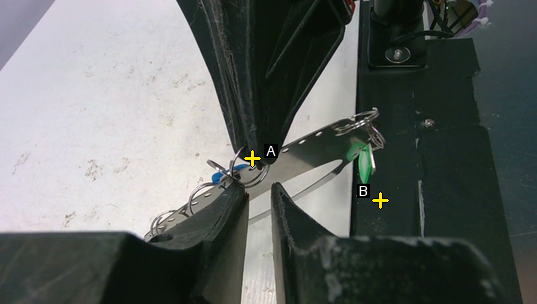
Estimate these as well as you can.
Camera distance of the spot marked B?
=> Around 282 millimeters
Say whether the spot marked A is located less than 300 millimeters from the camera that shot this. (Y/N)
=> Y
